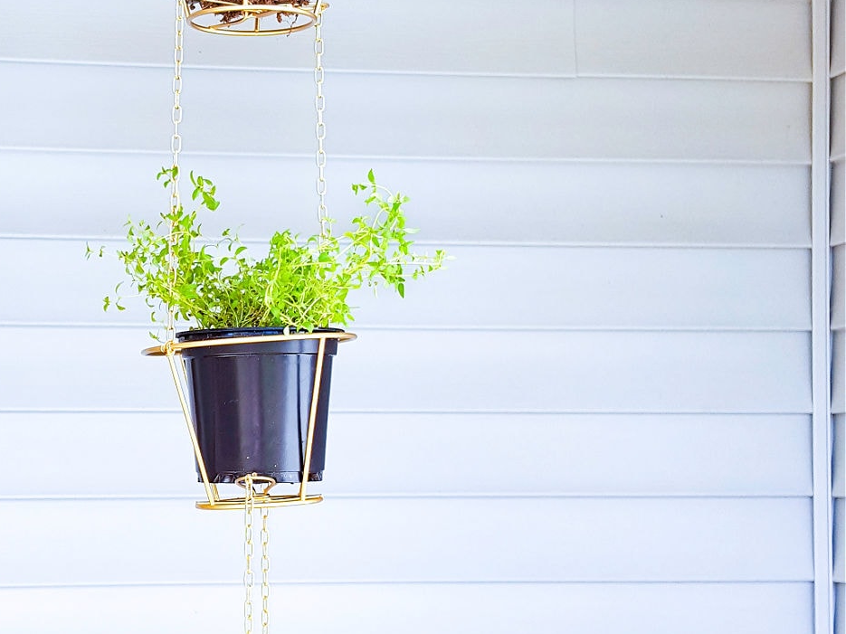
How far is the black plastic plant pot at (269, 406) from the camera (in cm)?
345.4
